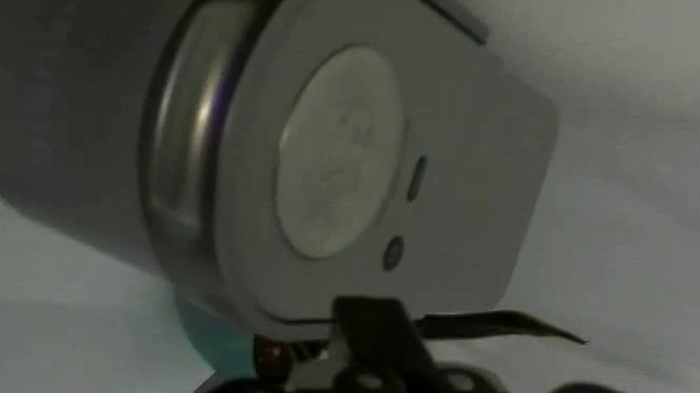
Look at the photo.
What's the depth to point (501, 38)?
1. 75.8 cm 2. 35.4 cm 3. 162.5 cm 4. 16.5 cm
1. 75.8 cm
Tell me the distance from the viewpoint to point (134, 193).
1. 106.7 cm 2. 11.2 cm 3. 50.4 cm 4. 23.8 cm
4. 23.8 cm
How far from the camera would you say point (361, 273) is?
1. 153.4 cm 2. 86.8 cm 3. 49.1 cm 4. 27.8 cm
4. 27.8 cm
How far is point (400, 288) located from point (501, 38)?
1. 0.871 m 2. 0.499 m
2. 0.499 m
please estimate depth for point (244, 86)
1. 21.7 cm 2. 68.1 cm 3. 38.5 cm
1. 21.7 cm
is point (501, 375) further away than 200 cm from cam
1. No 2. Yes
1. No
